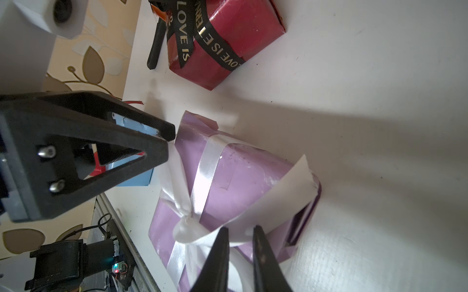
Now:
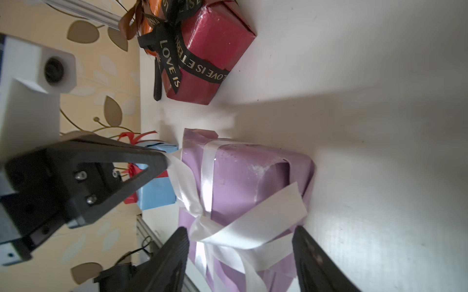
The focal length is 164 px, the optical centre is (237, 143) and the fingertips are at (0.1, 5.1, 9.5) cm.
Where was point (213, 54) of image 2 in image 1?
[235, 36]
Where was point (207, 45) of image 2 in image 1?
[232, 23]
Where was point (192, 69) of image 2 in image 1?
[208, 46]
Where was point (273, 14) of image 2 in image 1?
[311, 15]
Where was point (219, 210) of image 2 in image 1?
[214, 215]
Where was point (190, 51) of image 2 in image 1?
[211, 24]
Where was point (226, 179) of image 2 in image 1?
[230, 185]
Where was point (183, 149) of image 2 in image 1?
[179, 134]
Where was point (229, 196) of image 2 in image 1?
[230, 204]
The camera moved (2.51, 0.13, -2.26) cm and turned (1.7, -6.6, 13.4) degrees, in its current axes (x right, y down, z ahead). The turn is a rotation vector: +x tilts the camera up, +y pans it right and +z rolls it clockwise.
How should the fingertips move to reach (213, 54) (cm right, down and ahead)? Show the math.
In image 1: (235, 36)
Lens distortion: small, but non-square pixels can throw off triangulation
Depth by eye: about 20.8 cm
Right of the camera: about -3.1 cm
Down from the camera: about -10.6 cm
Offset = (right, down, depth) - fingertips = (-3.1, -10.6, 20.8) - (0.1, 5.1, 9.5) = (-3.2, -15.7, 11.3) cm
Between the fingers? no
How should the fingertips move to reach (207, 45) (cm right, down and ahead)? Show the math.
In image 1: (232, 23)
Lens distortion: small, but non-square pixels can throw off triangulation
Depth by eye: about 19.7 cm
Right of the camera: about -3.7 cm
Down from the camera: about -11.0 cm
Offset = (right, down, depth) - fingertips = (-3.7, -11.0, 19.7) - (0.1, 5.1, 9.5) = (-3.8, -16.1, 10.2) cm
Between the fingers? no
